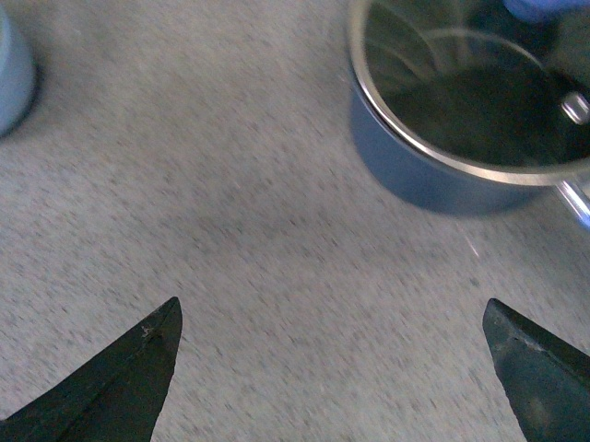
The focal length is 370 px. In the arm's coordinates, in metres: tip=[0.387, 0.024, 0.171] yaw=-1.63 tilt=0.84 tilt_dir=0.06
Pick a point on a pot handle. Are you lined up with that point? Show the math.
Pot handle: at (574, 203)
Going straight down, the gripper lands at: (335, 329)
Offset right in the image ≈ 0.125 m
Offset up in the image ≈ 0.060 m
Image right, in the arm's axes = (cos(yaw), sin(yaw)) = (cos(-1.63), sin(-1.63)) = (-0.059, -0.998)
Image up, in the arm's axes = (-sin(yaw), cos(yaw)) = (0.998, -0.059)
Move = offset right × image right + offset up × image up = 0.125 × (-0.059, -0.998) + 0.060 × (0.998, -0.059) = (0.053, -0.128) m
Goal = tip + move = (0.387, 0.024) + (0.053, -0.128) = (0.440, -0.104) m
Length of the move = √(0.053² + (-0.128)²) = 0.139 m
Lined up (within 0.02 m)? 0.139 ≥ 0.02, so no
